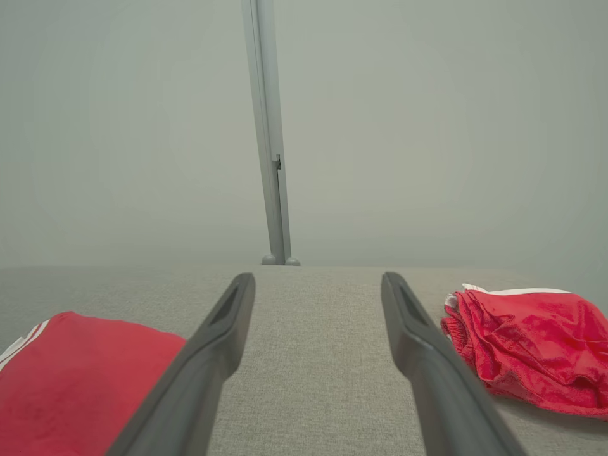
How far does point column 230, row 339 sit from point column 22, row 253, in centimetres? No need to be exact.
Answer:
Estimated: 124 cm.
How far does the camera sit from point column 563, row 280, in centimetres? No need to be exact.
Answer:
Roughly 72 cm.
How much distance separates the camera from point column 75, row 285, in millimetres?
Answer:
About 479 mm from the camera.
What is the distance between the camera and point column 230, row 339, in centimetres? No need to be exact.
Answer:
8 cm.
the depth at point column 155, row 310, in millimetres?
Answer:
I'd estimate 391 mm.
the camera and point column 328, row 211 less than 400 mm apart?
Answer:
No.
